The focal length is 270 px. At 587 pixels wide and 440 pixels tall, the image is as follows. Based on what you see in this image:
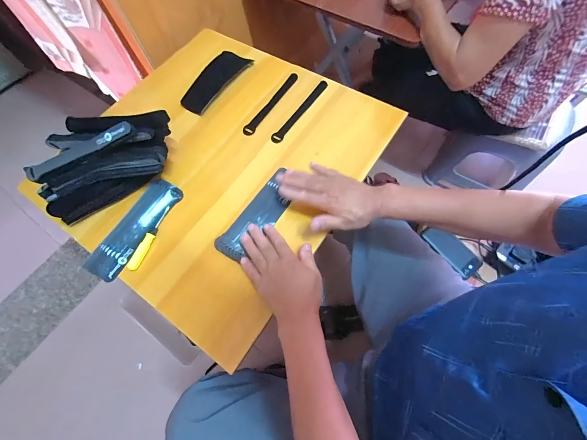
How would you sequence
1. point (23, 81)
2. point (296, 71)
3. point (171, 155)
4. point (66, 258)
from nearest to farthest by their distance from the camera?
point (171, 155) < point (296, 71) < point (66, 258) < point (23, 81)

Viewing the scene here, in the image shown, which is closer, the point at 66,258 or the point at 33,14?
the point at 33,14

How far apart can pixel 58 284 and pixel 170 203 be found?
33.32 inches

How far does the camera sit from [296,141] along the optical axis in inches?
22.84

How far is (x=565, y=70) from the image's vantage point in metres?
0.561

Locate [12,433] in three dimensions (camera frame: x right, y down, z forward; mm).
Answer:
(-869, 660, 833)

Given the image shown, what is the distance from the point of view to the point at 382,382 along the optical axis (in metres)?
0.412

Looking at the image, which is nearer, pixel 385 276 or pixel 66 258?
pixel 385 276

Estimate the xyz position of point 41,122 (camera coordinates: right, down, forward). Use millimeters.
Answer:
(-1316, -509, 1404)

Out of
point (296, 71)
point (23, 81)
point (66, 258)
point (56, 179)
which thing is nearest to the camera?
point (56, 179)

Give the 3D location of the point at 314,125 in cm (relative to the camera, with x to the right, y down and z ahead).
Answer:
(4.6, -20.7, 59.2)

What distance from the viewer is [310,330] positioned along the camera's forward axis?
373 mm

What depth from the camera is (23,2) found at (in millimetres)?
610

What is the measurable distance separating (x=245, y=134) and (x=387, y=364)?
507 millimetres

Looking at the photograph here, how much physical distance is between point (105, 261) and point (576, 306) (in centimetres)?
60.9

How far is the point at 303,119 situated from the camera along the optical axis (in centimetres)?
59.5

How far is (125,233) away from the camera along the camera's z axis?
49.0 cm

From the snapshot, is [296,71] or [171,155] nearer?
[171,155]

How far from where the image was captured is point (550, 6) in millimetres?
462

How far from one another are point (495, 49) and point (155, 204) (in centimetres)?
70.8

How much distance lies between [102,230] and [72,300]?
2.268 feet

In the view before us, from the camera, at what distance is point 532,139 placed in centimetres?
73.1

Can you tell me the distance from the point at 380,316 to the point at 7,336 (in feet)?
4.080
